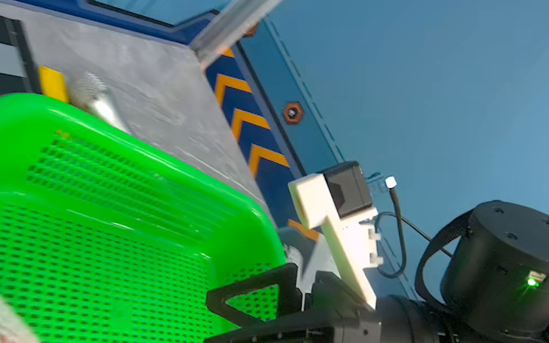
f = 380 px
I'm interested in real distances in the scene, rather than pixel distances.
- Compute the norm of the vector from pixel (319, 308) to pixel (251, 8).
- approximately 64.6 cm
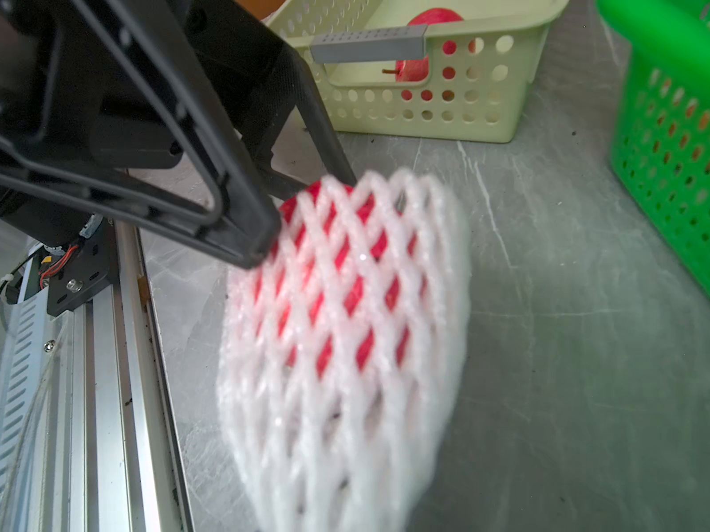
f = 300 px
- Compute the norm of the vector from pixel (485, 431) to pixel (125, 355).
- approximately 25.1 cm
